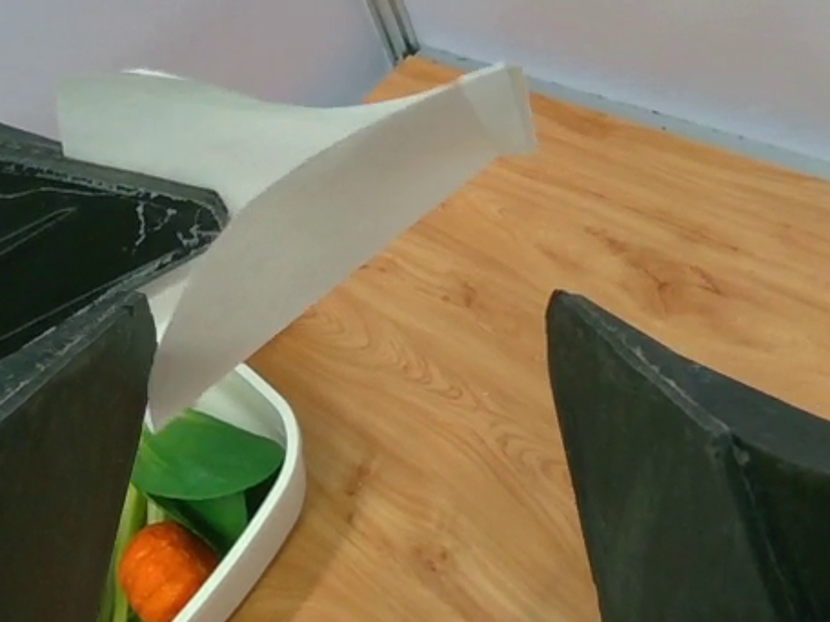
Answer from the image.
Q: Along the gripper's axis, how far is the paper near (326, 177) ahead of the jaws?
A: 2.1 cm
